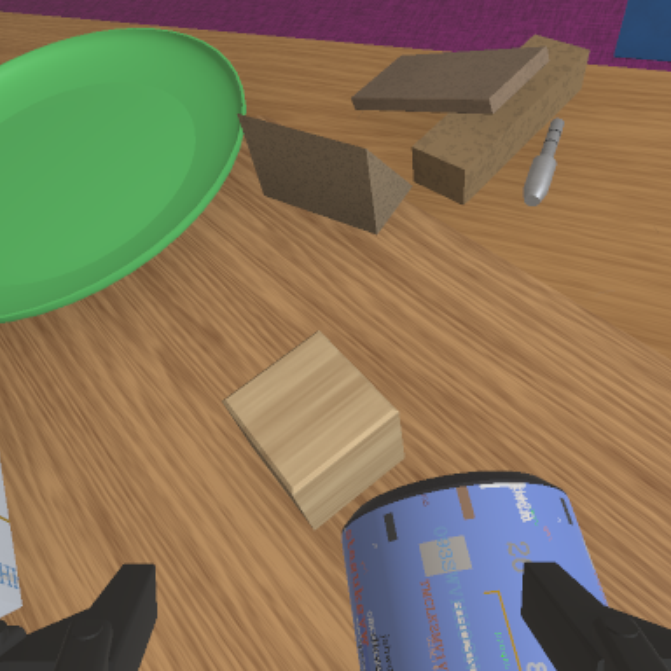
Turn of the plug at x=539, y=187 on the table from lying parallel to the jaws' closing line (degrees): 65 degrees
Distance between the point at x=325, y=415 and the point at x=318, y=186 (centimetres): 13.2 centimeters
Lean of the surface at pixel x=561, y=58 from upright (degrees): 90 degrees
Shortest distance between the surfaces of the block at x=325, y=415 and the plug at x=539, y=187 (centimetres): 12.5 centimeters
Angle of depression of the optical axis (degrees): 56 degrees
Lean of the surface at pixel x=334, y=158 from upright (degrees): 0 degrees
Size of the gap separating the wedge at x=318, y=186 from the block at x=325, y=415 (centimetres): 8.3 centimeters
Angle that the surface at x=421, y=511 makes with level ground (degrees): 15 degrees
